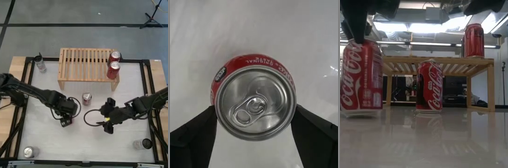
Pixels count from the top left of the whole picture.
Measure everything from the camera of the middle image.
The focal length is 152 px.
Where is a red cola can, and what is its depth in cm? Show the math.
Location: (254, 95)
Edges: (253, 54), (253, 140)
Size in pixels = 140 - 54 = 86 px
Actual size: about 5.6 cm
Depth = focal length * actual size / size in pixels = 152 * 5.6 / 86 = 9.9 cm
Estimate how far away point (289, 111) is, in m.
0.10
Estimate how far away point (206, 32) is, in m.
0.20
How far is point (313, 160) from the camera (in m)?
0.07
